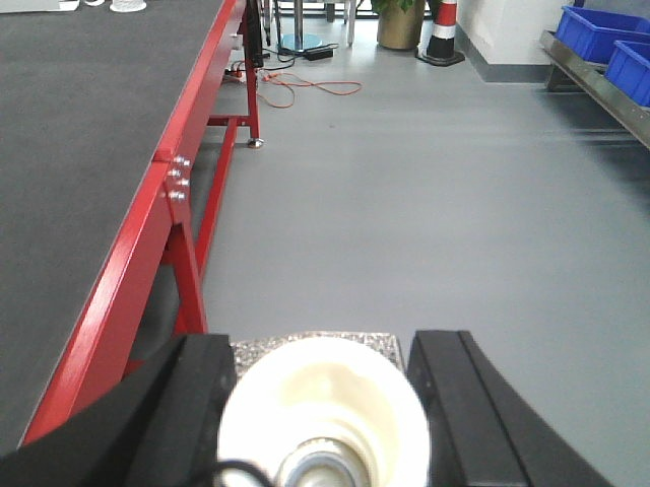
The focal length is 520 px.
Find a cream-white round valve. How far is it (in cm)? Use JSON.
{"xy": [325, 405], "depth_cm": 13.8}
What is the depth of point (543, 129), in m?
2.559
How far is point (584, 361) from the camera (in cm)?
147.2
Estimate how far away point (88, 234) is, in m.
0.682
